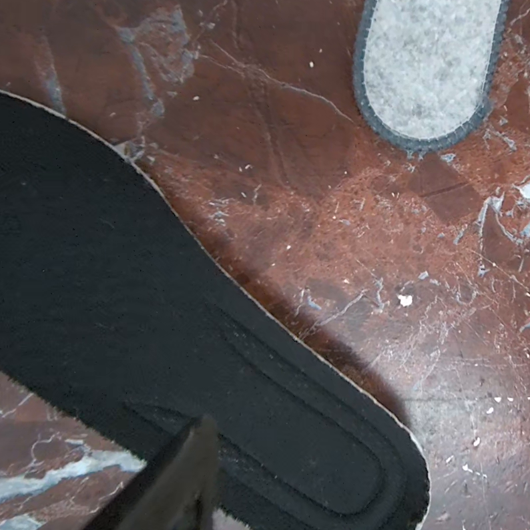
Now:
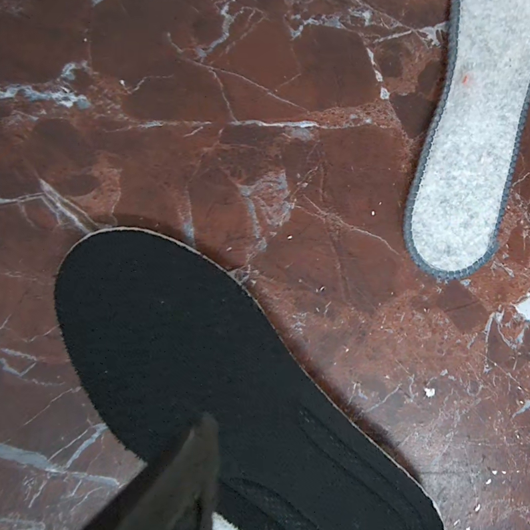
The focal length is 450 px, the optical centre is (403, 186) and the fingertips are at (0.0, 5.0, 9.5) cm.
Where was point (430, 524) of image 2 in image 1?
[410, 462]
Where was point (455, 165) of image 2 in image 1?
out of view
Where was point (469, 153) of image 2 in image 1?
out of view
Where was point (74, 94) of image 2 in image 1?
out of view
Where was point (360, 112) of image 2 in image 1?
out of view
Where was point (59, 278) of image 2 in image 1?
out of view
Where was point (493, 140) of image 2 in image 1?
out of view
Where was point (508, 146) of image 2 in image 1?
out of view
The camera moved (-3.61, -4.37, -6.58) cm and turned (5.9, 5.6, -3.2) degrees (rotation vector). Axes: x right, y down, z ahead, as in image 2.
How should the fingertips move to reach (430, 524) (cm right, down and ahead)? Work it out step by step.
Same point in image 1: (410, 462)
Lens distortion: small
Without the rotation = (410, 462) rotated by (-5.9, -5.6, 3.2) degrees = (347, 531)
Disparity in x = 347 - 430 = -83 px
Pixels from centre = 347 - 403 = -56 px
Depth = (focal length * move right - pixels from centre * move ahead) / disparity = (450 * (-3.61) - (-56) * (-6.58)) / (-83) = (-1624.5 - 368.48) / (-83) = -1992.98 / (-83) = 24.0 cm
Right of the camera ≈ 1.5 cm
Down from the camera ≈ 16.9 cm
Offset = (right, down, depth) - fingertips = (1.5, 16.9, 24.0) - (0.0, 5.0, 9.5) = (1.5, 11.9, 14.5) cm
Between the fingers? no
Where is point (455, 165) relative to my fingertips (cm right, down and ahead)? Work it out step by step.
Same point in image 1: out of view, so can't triangulate
Depth ≈ 25.5 cm
Right of the camera = (x - centre x) * depth / focal length = (455 - 403) * 25.5 / 450 = 2.9 cm
Down from the camera = (y - centre y) * depth / focal length = (165 - 186) * 25.5 / 450 = -1.2 cm
Offset = (right, down, depth) - fingertips = (2.9, -1.2, 25.5) - (0.0, 5.0, 9.5) = (2.9, -6.2, 16.0) cm
Between the fingers? no
